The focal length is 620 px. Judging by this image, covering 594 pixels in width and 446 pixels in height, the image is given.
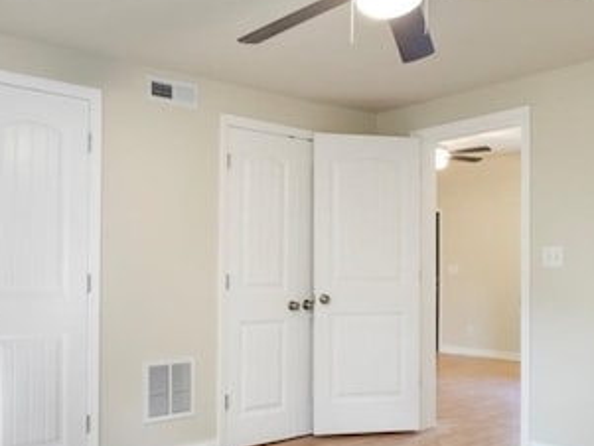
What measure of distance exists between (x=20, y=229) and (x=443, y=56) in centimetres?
257

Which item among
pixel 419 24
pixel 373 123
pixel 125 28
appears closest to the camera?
pixel 419 24

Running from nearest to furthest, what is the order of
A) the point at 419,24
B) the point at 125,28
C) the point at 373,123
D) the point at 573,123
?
the point at 419,24 → the point at 125,28 → the point at 573,123 → the point at 373,123

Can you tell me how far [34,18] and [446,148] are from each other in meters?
5.09

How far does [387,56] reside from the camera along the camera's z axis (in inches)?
149

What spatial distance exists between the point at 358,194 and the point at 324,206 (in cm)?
28

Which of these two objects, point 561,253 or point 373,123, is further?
point 373,123

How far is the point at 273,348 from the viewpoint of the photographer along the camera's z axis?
14.1 ft

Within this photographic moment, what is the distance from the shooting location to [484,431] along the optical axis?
4.68 m

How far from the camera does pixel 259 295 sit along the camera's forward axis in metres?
4.24

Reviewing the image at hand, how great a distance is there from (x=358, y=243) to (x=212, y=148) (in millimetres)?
1295

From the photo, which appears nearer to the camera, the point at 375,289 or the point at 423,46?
the point at 423,46

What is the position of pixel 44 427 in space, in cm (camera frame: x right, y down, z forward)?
(-137, 111, 314)

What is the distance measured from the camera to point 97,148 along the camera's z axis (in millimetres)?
3498

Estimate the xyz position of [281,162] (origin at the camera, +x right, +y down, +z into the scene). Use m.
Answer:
(-0.13, -0.41, 4.45)

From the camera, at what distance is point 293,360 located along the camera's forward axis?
439cm

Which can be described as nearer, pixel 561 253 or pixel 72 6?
pixel 72 6

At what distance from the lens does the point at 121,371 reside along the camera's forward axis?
3.50m

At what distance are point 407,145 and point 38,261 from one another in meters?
2.79

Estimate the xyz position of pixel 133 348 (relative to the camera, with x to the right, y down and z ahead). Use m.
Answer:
(-0.98, 0.75, 3.56)

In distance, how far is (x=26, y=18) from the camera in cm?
304

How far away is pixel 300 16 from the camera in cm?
256

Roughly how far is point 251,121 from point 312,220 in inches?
32.8
